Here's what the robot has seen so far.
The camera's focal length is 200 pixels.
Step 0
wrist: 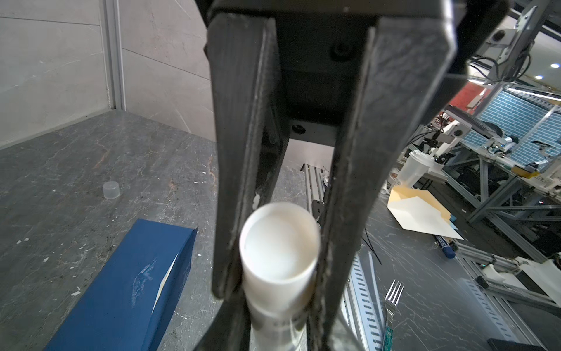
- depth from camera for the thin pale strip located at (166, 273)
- 33.0 cm
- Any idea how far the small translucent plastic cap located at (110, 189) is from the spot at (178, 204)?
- 12.9 cm
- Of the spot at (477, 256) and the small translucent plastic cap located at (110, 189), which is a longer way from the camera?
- the spot at (477, 256)
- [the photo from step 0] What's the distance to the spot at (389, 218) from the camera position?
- 68.8 cm
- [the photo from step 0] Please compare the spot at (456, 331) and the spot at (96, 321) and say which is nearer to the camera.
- the spot at (96, 321)
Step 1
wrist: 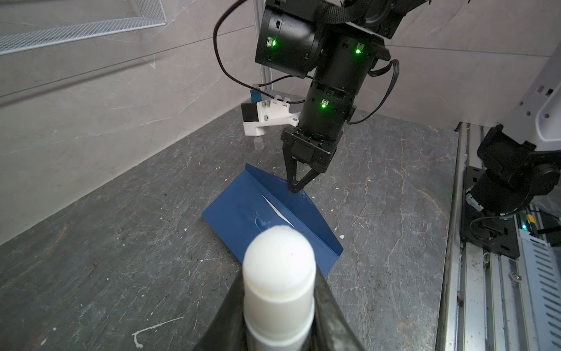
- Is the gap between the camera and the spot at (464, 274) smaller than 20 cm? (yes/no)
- no
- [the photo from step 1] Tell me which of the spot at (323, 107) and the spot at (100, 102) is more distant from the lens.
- the spot at (100, 102)
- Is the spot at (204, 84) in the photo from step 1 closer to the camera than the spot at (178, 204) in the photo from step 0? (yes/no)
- no
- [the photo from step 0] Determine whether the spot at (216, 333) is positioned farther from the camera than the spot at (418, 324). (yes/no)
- no
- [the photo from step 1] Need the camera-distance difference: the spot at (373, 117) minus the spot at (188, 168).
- 11.5 cm
